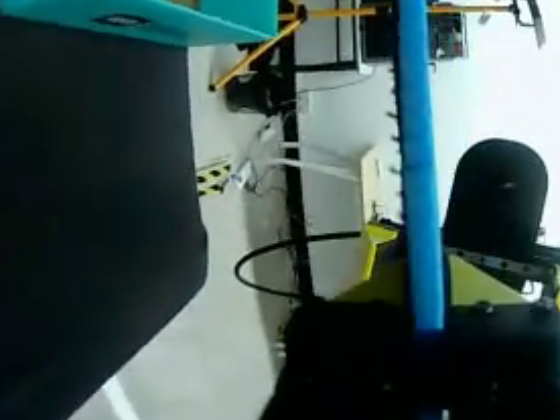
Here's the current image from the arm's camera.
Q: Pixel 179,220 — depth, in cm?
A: Looks like 67.6 centimetres.
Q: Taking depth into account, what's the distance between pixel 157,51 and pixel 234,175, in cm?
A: Around 196.8 centimetres, point to point.
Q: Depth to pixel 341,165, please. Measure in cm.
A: The camera is 314.0 centimetres from pixel 341,165.
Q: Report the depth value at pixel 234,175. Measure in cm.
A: I'd say 255.2 centimetres.
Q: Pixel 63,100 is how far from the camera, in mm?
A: Close to 430 millimetres.
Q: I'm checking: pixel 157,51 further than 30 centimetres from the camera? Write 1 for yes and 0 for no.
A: 1
